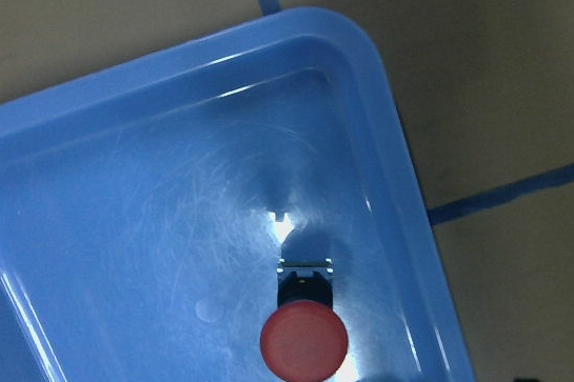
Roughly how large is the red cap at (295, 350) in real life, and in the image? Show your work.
Real span ≈ 3.7 cm
Endpoints: (274, 373), (334, 312)
Apparent span = √((334 − 274)² + (373 − 312)²) = 86 px
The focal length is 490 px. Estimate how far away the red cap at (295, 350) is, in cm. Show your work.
Distance from the camera = focal length × real span ÷ apparent span = 490 × 3.7 ÷ 86 = 21.1 cm
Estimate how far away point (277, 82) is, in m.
0.260
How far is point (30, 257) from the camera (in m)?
0.278
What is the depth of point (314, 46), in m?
0.235
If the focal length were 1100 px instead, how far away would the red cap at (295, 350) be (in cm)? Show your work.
Distance from the camera = focal length × real span ÷ apparent span = 1100 × 3.7 ÷ 86 = 47.3 cm
